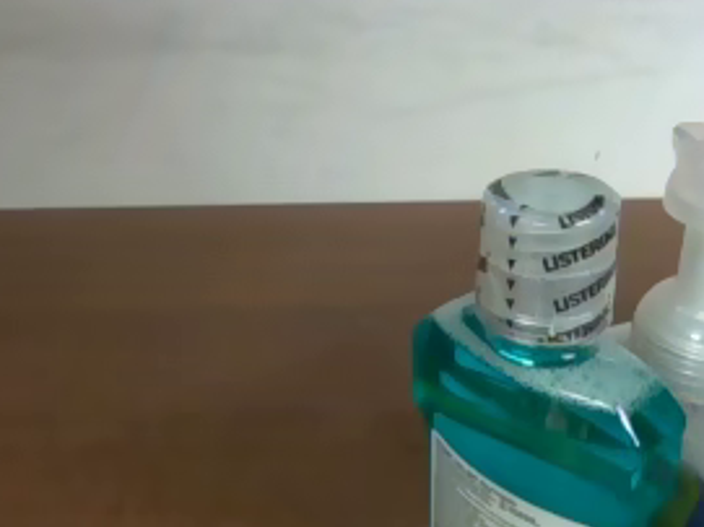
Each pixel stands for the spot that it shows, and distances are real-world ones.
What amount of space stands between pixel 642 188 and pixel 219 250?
316 millimetres

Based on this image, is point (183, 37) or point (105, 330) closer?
point (105, 330)

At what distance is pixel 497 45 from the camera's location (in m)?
0.590

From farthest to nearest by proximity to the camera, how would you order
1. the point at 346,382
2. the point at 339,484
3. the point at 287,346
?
the point at 287,346 > the point at 346,382 > the point at 339,484

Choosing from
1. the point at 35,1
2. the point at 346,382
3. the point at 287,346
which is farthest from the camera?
the point at 35,1

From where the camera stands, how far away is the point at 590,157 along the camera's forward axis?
2.040 feet

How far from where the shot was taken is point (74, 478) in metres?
0.370

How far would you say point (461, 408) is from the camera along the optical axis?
0.217 m

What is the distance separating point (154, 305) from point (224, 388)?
0.105m

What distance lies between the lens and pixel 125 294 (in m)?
0.521

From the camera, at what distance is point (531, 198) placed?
0.622ft

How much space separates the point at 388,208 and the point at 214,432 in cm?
27.8

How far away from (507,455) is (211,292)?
33.7cm

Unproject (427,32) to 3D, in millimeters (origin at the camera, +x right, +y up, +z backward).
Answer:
(52, 158, -587)

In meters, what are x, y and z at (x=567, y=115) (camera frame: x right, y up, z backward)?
(0.155, 0.106, -0.609)

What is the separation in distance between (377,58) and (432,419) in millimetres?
410

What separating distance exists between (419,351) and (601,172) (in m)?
0.437

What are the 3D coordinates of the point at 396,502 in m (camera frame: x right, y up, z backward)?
(0.019, -0.100, -0.348)

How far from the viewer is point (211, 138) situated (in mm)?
628

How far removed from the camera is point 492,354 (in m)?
0.207

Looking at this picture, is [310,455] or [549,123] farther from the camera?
[549,123]

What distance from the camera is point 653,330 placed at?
23.6 centimetres

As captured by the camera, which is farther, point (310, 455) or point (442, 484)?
point (310, 455)
